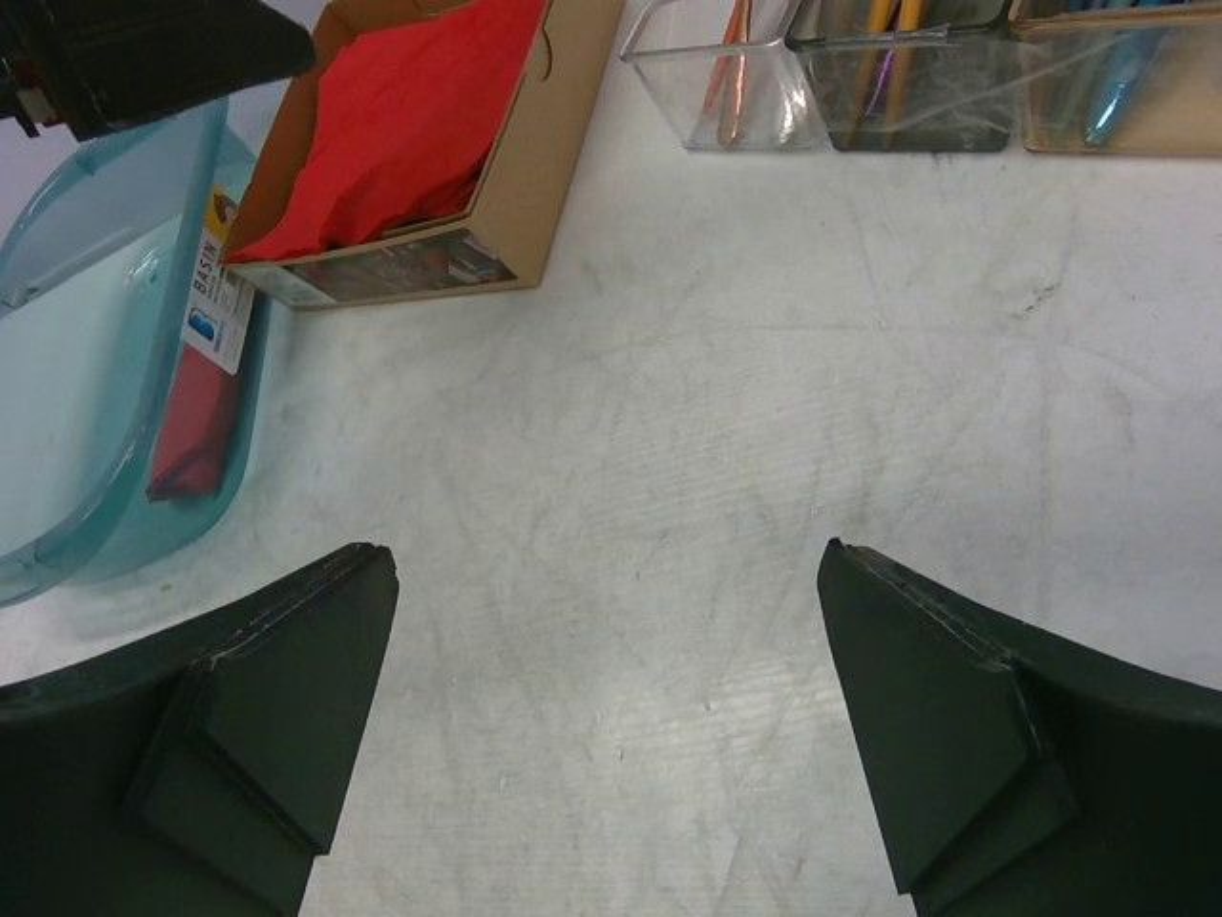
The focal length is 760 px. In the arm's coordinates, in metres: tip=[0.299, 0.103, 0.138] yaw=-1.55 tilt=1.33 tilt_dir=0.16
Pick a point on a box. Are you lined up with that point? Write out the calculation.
Box: at (493, 247)
Going straight down, the gripper lands at: (802, 658)
Offset right in the picture ~ -0.122 m
Offset up in the picture ~ 0.202 m
Picture right, in the arm's axes = (cos(yaw), sin(yaw)) = (cos(-1.55), sin(-1.55)) = (0.021, -1.000)
Picture up, in the arm's axes = (-sin(yaw), cos(yaw)) = (1.000, 0.021)
Move = offset right * picture right + offset up * picture up = -0.122 * (0.021, -1.000) + 0.202 * (1.000, 0.021) = (0.199, 0.126) m
New position = tip + move = (0.299, 0.103) + (0.199, 0.126) = (0.498, 0.229) m
Distance to move = sqrt(0.199**2 + 0.126**2) = 0.236 m
Lined up (within 0.02 m)? 0.236 >= 0.02, so no
